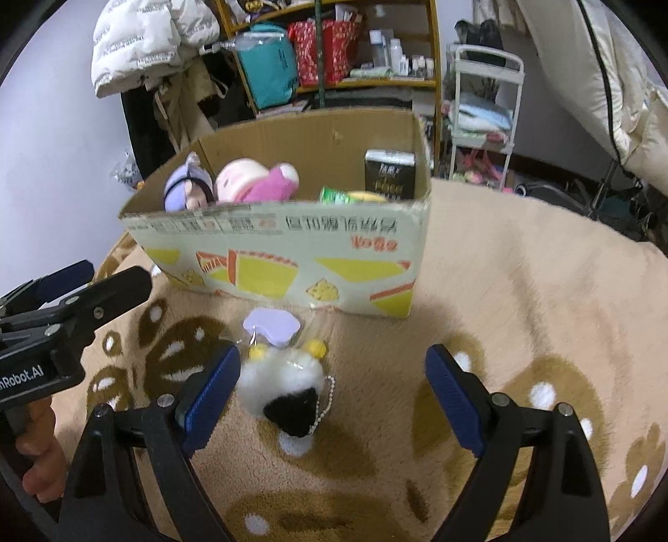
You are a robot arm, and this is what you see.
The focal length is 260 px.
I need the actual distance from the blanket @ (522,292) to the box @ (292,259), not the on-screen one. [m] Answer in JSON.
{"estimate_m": 0.195}
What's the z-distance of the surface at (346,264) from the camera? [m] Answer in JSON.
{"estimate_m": 0.148}
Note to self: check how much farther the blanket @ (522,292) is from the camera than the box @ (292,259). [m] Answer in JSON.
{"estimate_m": 0.027}
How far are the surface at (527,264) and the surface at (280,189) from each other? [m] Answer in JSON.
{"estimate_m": 0.236}
